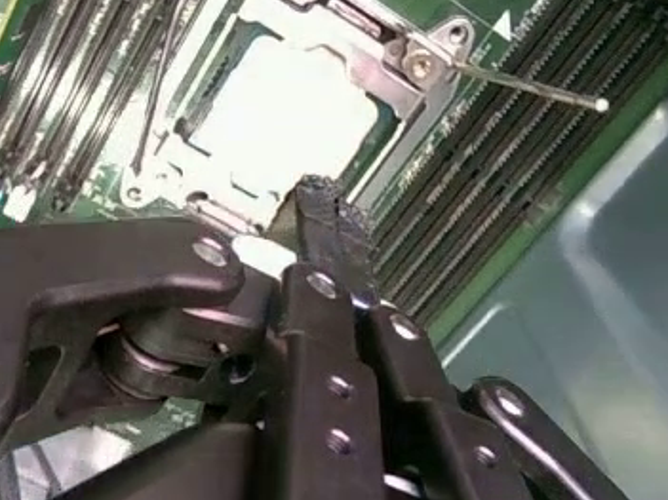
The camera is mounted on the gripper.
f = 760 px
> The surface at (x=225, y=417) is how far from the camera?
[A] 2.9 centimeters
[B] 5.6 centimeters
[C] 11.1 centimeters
C
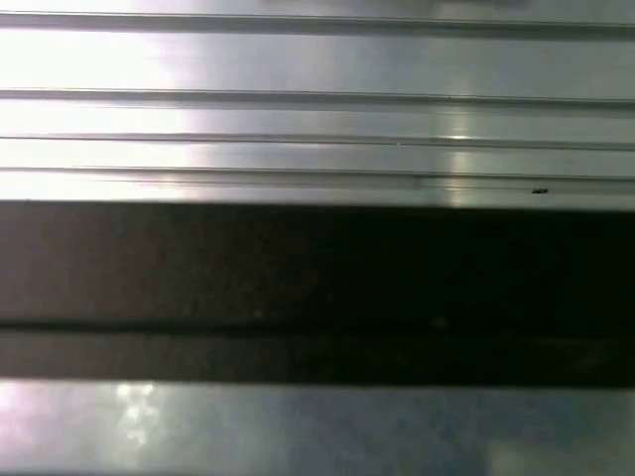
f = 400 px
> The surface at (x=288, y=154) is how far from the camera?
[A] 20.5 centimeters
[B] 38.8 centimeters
A
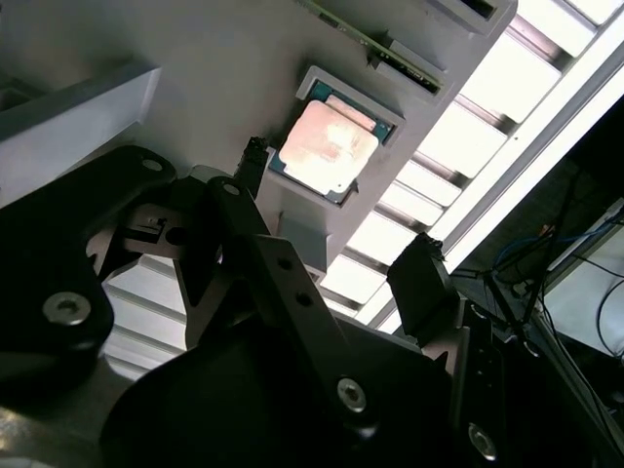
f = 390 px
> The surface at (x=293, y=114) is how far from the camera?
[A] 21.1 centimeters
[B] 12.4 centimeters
A
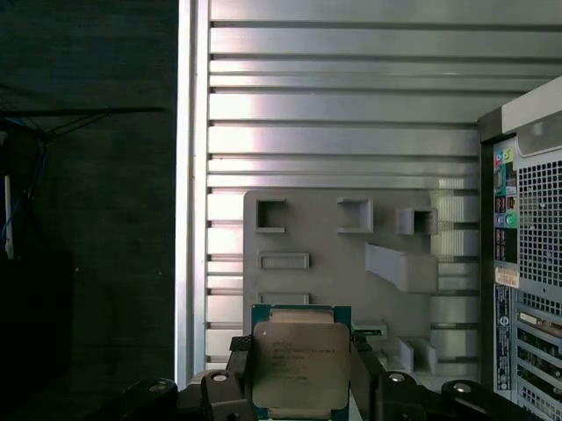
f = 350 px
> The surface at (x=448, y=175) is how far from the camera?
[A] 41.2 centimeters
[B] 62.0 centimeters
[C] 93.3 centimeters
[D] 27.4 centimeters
A
